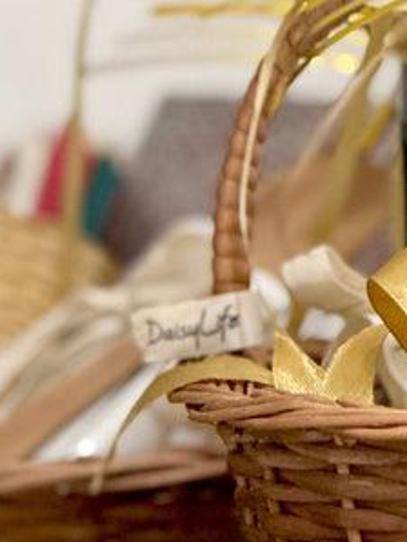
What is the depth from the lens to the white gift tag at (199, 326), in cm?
89.8
